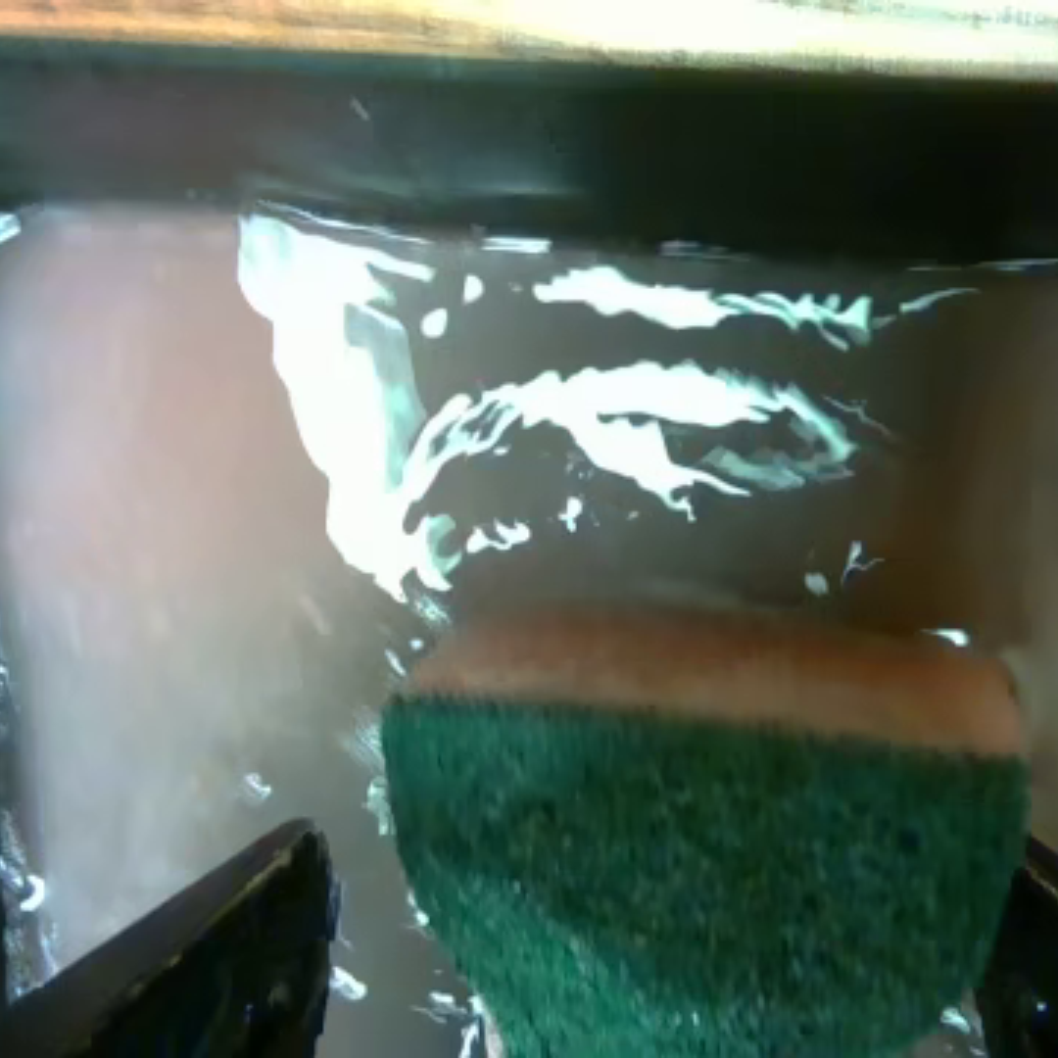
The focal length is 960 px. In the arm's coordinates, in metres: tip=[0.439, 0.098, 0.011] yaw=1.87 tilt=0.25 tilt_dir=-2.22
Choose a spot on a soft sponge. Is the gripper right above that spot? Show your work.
Soft sponge: pixel (700, 853)
Where the gripper would land: (644, 875)
Error right in the image ≈ 0.006 m
Error up in the image ≈ 0.011 m
Image right, in the arm's axes = (cos(yaw), sin(yaw)) = (cos(1.87), sin(1.87)) = (-0.295, 0.956)
Image up, in the arm's axes = (-sin(yaw), cos(yaw)) = (-0.956, -0.295)
Move = error right × image right + error up × image up = 0.006 × (-0.295, 0.956) + 0.011 × (-0.956, -0.295) = (-0.012, 0.002) m
New position = tip + move = (0.439, 0.098) + (-0.012, 0.002) = (0.427, 0.100) m
Distance to move = √((-0.012)² + 0.002²) = 0.012 m
Lined up (within 0.02 m)? 0.012 < 0.02, so yes
